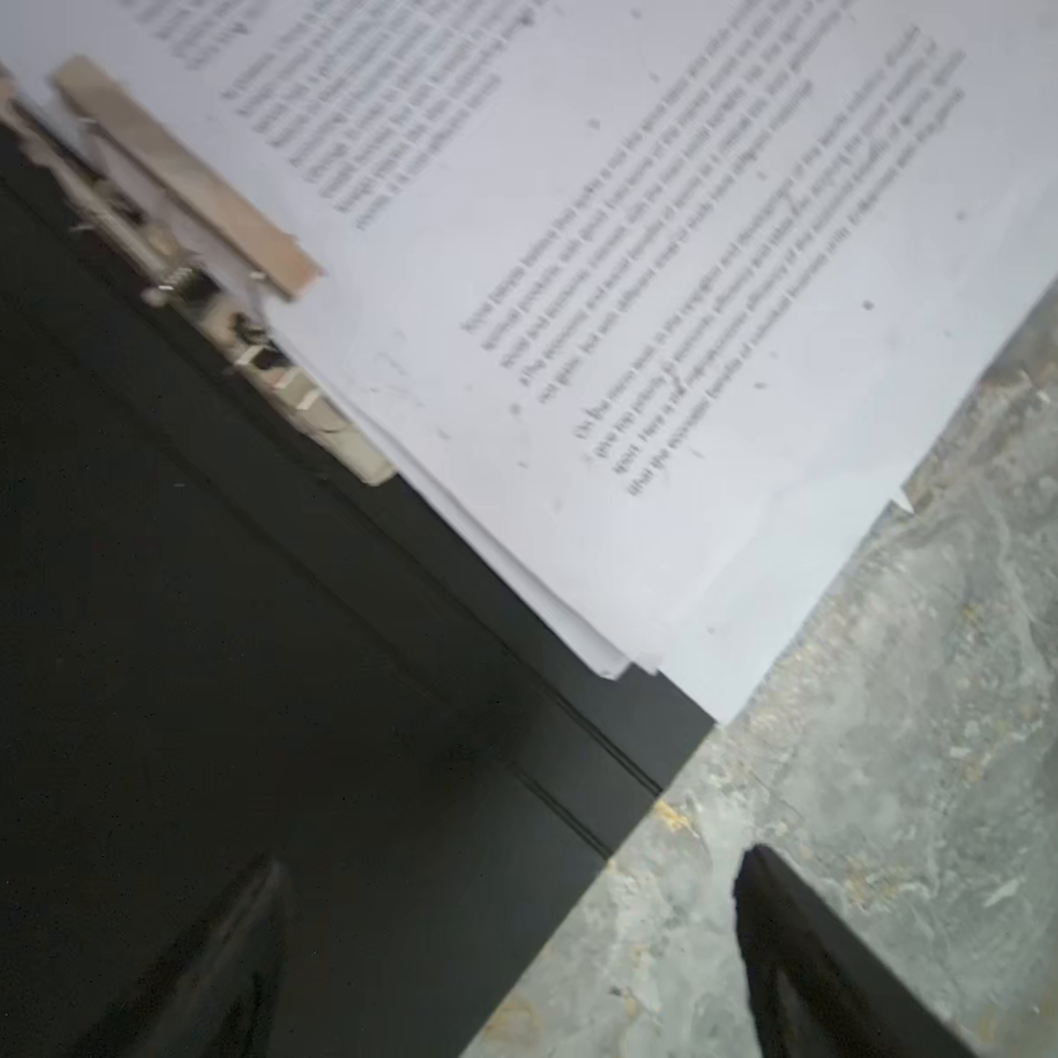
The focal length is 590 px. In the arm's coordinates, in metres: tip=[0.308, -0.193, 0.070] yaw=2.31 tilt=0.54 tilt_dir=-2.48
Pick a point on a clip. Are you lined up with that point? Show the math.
Clip: at (195, 183)
Spot straight below the gripper: (494, 774)
Gap right in the image ~ -0.066 m
Gap up in the image ~ 0.126 m
Image right, in the arm's axes = (cos(yaw), sin(yaw)) = (cos(2.31), sin(2.31)) = (-0.674, 0.739)
Image up, in the arm's axes = (-sin(yaw), cos(yaw)) = (-0.739, -0.674)
Move = gap right * image right + gap up * image up = -0.066 * (-0.674, 0.739) + 0.126 * (-0.739, -0.674) = (-0.049, -0.134) m
Target = tip + move = (0.308, -0.193) + (-0.049, -0.134) = (0.259, -0.327) m
Distance to move = sqrt((-0.049)**2 + (-0.134)**2) = 0.143 m
Lined up (within 0.02 m)? 0.143 >= 0.02, so no
